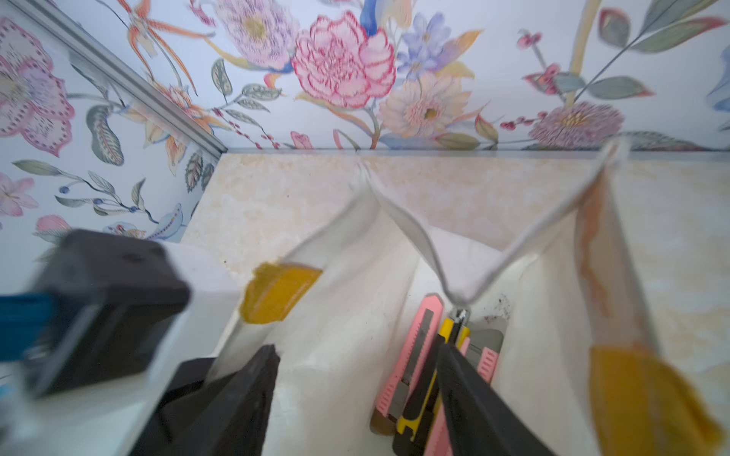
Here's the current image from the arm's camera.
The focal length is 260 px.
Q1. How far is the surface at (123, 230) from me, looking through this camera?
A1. 0.520 m

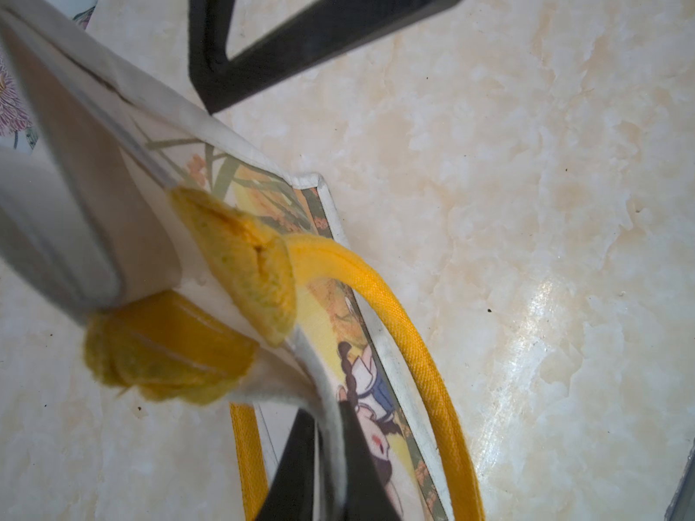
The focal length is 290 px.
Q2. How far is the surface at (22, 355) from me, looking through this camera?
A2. 0.308 m

